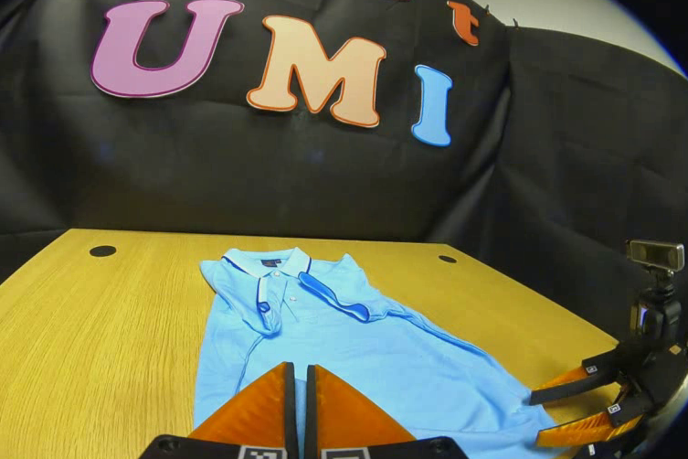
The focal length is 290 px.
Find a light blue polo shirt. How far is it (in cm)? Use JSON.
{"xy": [302, 314], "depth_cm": 36.2}
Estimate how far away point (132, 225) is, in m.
0.578
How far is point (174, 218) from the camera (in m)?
0.604
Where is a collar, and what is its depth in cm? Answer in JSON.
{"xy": [294, 261], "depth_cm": 50.2}
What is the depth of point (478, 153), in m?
0.727
